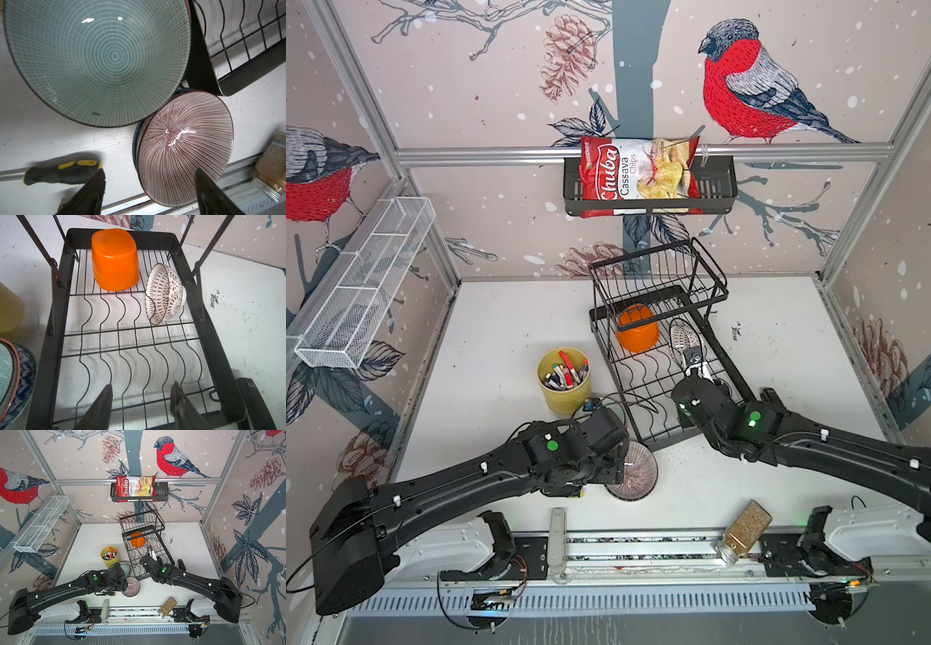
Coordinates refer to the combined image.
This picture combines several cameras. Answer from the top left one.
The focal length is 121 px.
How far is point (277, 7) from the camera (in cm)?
19.8
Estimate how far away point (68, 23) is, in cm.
9.5
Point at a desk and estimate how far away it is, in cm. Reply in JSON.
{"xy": [24, 119], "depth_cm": 14.2}
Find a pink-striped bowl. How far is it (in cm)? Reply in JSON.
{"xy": [184, 145], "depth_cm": 16.6}
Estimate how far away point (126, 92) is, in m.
0.116
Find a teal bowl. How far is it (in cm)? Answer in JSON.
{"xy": [96, 57], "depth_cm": 11.6}
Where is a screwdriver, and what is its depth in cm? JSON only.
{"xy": [61, 173], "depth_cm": 14.2}
